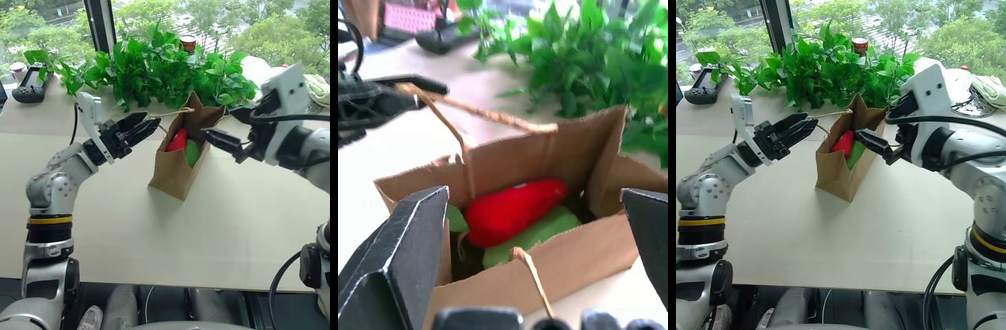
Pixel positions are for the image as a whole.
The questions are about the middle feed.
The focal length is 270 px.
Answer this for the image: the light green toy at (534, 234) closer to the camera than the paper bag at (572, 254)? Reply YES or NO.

NO.

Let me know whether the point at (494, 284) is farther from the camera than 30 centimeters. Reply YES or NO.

NO.

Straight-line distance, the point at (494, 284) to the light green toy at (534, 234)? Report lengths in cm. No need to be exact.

10 centimeters.

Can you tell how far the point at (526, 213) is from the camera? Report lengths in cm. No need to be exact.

26 centimeters.

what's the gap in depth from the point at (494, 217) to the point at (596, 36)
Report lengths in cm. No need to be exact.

20 centimeters.

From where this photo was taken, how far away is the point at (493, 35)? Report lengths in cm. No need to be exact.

60 centimeters.

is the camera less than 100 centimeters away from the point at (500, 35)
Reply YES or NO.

YES.

